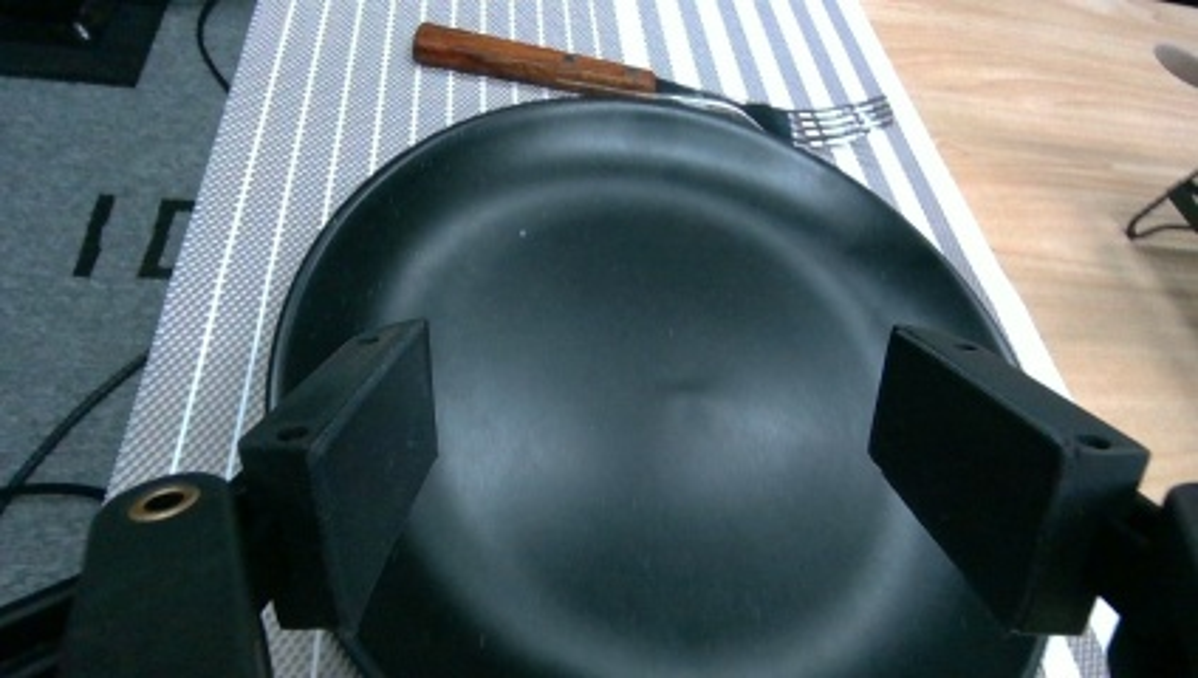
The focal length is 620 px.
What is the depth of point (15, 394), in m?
0.718
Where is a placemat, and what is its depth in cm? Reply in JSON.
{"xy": [334, 103], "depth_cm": 22.5}
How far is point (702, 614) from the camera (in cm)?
15.4
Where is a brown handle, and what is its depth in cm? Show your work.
Location: (473, 52)
Opposite edges: (413, 41), (654, 89)
Size in pixels = √((654 - 413)² + (89 - 41)²) = 246 px
Physical size ≈ 9.8 cm
Distance = focal length × physical size / size in pixels = 620 × 9.8 / 246 = 24.7 cm
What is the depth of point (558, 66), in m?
0.248
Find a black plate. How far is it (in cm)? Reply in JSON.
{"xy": [659, 278], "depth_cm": 20.5}
